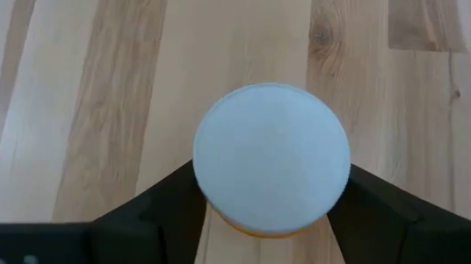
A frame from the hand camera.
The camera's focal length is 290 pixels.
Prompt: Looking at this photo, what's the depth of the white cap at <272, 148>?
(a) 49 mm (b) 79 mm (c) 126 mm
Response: (b)

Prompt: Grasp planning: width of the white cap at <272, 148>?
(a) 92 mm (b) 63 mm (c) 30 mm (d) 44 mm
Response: (d)

